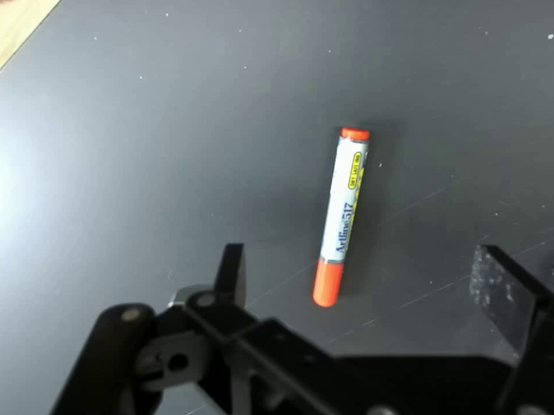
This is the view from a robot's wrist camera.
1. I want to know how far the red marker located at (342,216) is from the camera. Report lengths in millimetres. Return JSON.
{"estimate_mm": 281}
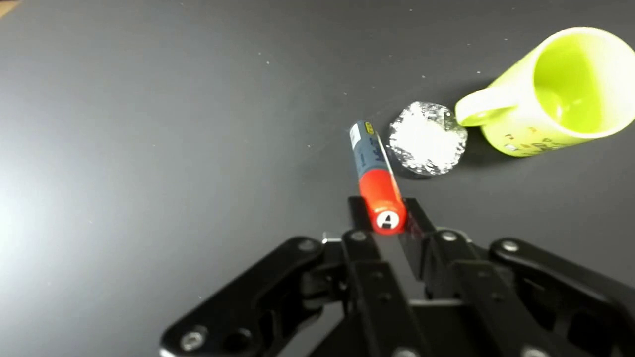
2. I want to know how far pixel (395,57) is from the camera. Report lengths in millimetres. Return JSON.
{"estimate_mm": 374}
